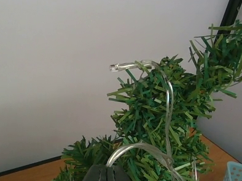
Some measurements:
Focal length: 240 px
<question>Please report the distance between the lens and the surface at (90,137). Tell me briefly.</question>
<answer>I'd say 0.730 meters.</answer>
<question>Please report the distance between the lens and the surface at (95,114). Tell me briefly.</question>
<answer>I'd say 0.693 meters.</answer>
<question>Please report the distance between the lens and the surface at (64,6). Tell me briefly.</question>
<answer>I'd say 0.492 meters.</answer>
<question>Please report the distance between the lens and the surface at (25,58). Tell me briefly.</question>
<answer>I'd say 0.496 meters.</answer>
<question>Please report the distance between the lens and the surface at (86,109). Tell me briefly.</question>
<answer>I'd say 0.664 meters.</answer>
